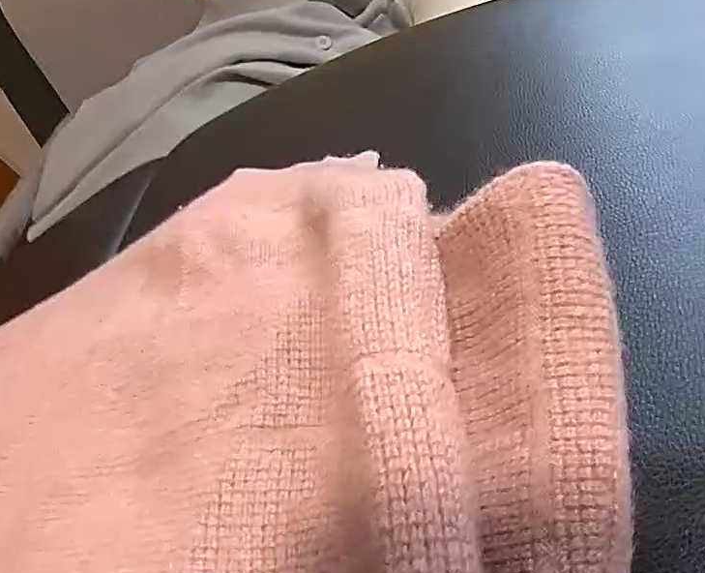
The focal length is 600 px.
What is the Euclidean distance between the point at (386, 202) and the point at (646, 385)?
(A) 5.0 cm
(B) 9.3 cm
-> B
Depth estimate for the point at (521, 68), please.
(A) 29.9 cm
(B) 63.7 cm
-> A
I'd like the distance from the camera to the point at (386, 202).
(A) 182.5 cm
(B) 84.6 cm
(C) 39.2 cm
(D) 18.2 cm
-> D
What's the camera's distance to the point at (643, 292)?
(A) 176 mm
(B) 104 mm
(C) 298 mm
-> A
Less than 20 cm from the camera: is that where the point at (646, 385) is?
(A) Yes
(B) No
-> A
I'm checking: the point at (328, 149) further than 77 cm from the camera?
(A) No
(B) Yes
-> A
